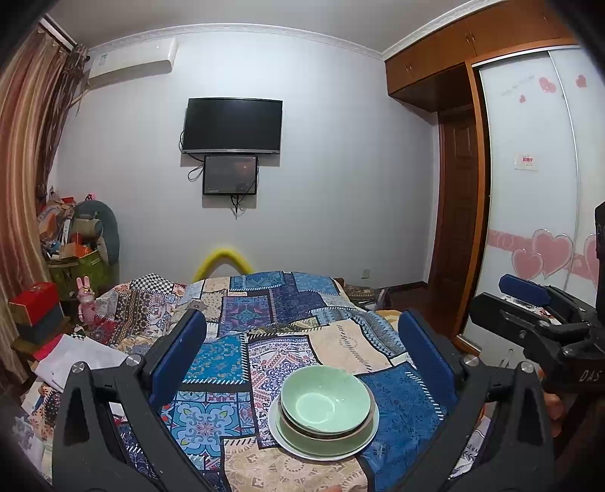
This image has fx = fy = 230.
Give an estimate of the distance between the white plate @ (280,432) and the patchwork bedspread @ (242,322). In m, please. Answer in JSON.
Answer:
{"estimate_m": 0.55}
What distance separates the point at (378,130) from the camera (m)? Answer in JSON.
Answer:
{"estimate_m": 1.90}
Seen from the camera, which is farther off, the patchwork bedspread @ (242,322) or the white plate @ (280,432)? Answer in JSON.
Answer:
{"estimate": "patchwork bedspread"}
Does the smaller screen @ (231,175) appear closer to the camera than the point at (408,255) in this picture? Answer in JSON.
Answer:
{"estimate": true}
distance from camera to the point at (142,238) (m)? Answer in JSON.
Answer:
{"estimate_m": 1.49}
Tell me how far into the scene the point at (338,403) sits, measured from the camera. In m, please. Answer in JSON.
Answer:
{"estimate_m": 0.33}
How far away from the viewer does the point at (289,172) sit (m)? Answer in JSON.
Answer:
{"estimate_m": 1.75}
